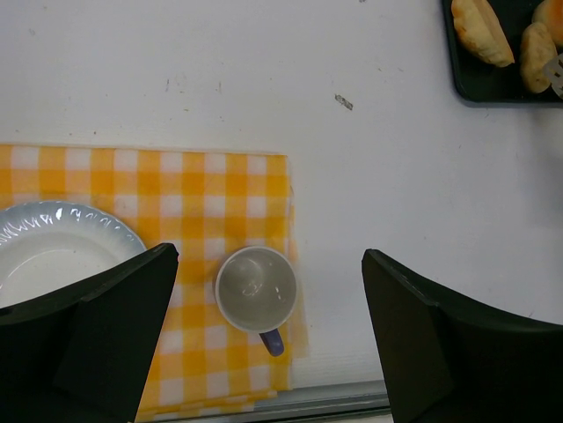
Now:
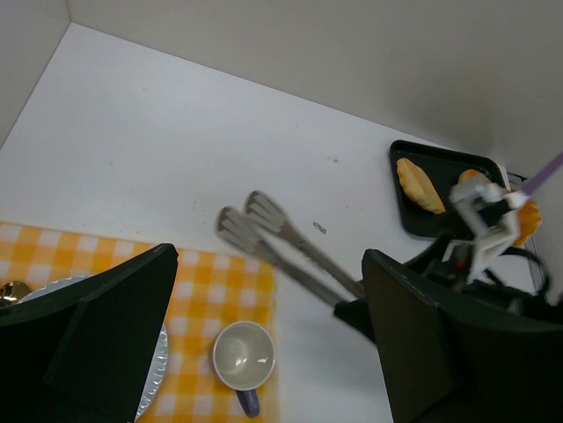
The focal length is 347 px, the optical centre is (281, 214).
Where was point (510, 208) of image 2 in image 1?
moved
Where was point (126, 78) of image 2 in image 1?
out of view
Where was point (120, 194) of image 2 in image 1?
[58, 79]
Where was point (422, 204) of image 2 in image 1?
[485, 54]
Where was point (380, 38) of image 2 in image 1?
out of view
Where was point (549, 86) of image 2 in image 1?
out of view
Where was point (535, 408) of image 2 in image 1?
on the gripper
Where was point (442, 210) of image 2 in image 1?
[511, 60]
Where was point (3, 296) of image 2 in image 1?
out of view
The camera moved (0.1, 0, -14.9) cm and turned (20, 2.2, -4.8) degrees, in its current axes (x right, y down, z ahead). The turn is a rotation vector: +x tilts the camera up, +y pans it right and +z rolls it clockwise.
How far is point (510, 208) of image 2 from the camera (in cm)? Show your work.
Same point in image 1: it moved, so can't triangulate
Depth ≈ 24.4 cm
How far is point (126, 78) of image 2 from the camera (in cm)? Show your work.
Same point in image 1: out of view, so can't triangulate
Depth ≈ 64.7 cm
